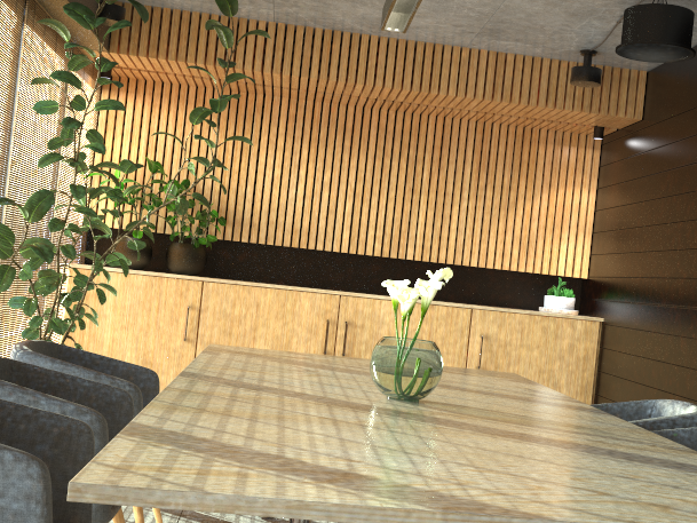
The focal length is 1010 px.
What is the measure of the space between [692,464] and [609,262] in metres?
6.50

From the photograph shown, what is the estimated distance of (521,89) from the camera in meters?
8.86

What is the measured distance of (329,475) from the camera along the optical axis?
7.66 feet

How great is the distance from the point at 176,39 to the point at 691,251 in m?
4.53

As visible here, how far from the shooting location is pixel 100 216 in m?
8.29

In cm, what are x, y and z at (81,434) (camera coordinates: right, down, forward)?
(-87, 57, 337)

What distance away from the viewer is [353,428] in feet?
10.2

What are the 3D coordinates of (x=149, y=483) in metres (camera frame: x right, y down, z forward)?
(-0.40, 0.45, 2.07)

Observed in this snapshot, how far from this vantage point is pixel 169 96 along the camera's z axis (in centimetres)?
995

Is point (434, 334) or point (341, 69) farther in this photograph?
point (434, 334)

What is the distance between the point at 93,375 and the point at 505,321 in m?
5.45

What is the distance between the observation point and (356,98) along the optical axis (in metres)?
9.45

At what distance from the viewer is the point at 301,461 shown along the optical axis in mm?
2475

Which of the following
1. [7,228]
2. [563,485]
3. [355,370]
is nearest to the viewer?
[563,485]

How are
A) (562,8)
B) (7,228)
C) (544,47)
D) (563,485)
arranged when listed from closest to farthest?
1. (563,485)
2. (7,228)
3. (562,8)
4. (544,47)

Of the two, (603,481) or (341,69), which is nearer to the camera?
(603,481)

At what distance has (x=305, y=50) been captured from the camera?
28.5 ft

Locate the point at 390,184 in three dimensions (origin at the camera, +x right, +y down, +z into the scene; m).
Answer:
(0.41, -0.75, 9.88)

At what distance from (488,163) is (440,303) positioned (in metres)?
1.72

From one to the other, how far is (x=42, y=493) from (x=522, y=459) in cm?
130

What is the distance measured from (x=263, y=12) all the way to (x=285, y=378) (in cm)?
474

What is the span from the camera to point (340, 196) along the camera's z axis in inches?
388

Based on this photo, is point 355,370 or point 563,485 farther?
point 355,370
